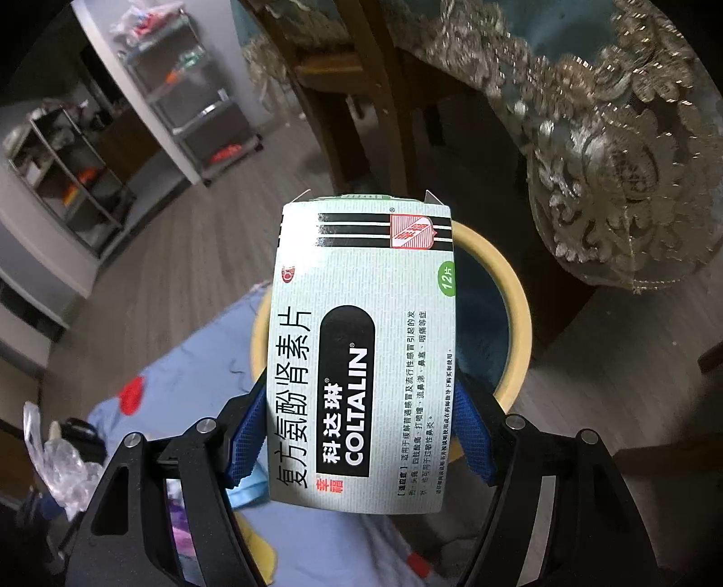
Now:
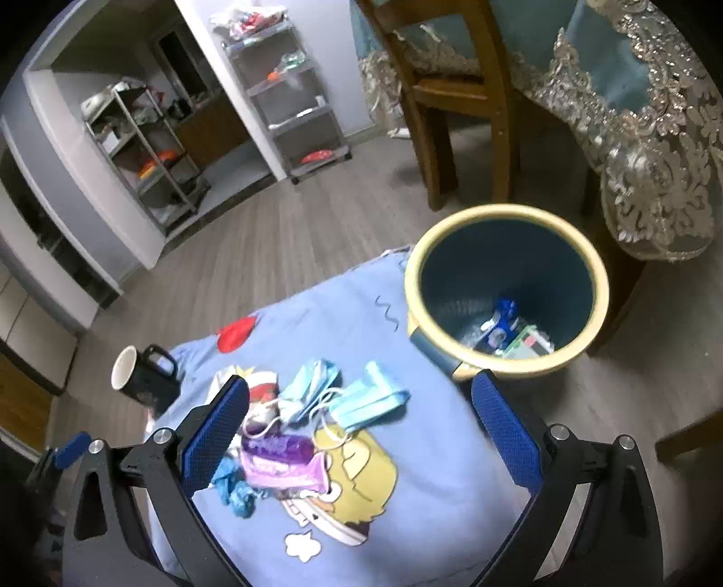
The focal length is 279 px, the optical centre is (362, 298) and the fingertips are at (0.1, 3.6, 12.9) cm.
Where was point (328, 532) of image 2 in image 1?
out of view
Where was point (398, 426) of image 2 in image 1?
[268, 512]
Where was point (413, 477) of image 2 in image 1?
[293, 563]
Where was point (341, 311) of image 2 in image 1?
[206, 374]
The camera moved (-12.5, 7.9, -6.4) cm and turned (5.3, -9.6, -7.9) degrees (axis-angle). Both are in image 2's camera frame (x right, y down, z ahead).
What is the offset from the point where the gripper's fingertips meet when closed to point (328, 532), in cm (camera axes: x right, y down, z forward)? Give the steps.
Same point in image 1: out of view, so can't triangulate
Depth by eye: about 20.9 cm
Right of the camera: about -3.4 cm
Down from the camera: about 24.1 cm
Offset = (right, down, depth) - fingertips = (-3.4, 24.1, 20.9) - (0.1, 3.6, 12.9) = (-3.5, 20.5, 8.0) cm
Between the fingers? no
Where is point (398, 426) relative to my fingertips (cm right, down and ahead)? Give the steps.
Same point in image 1: (268, 512)
Lens distortion: too large to triangulate
Depth by eye: about 25.9 cm
Right of the camera: about 3.6 cm
Down from the camera: about 12.9 cm
Offset = (right, down, depth) - fingertips = (3.6, 12.9, 25.9) - (0.1, 3.6, 12.9) = (3.5, 9.3, 13.0) cm
Between the fingers? no
